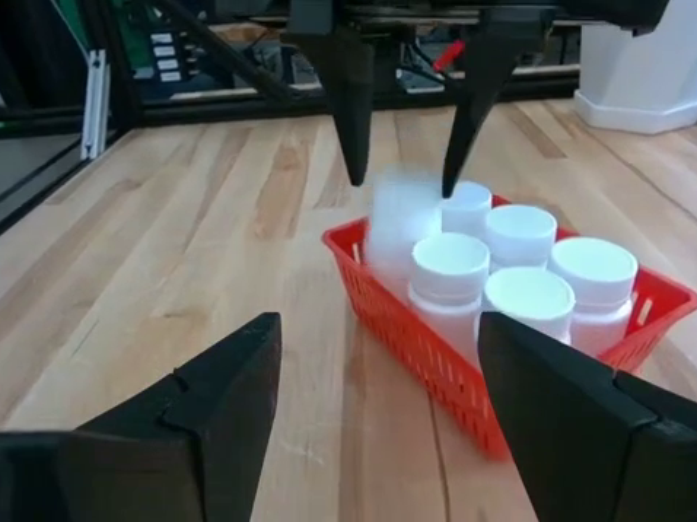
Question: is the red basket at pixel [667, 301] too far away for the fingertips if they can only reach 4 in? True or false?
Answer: true

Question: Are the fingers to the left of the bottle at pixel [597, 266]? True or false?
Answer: true

